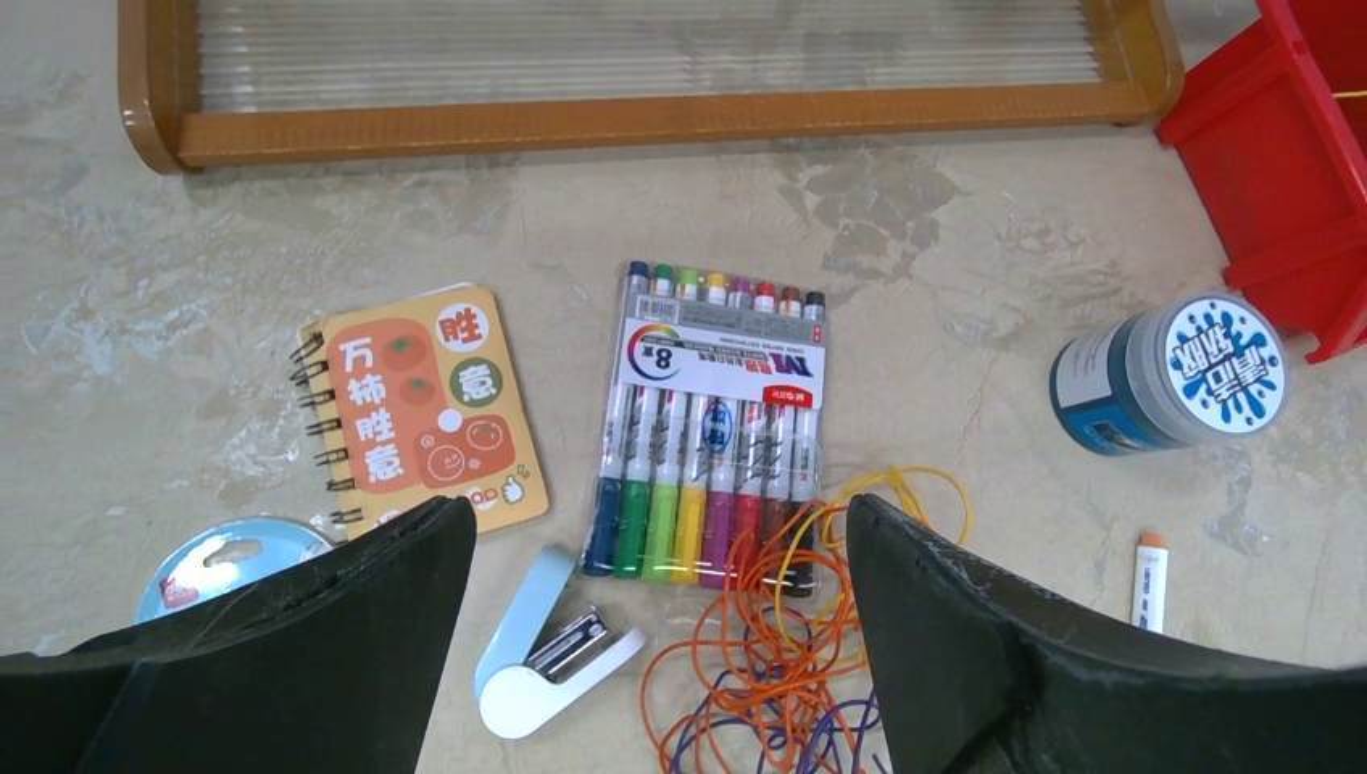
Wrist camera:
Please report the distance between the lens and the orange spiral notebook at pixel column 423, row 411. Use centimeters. 28.8
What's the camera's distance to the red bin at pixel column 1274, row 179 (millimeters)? 348
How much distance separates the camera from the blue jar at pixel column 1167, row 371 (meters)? 0.284
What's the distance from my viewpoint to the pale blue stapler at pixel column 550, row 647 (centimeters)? 27.0
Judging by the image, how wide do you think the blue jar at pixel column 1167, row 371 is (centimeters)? 6.0
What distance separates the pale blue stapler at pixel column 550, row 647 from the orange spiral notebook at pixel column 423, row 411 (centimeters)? 10.9
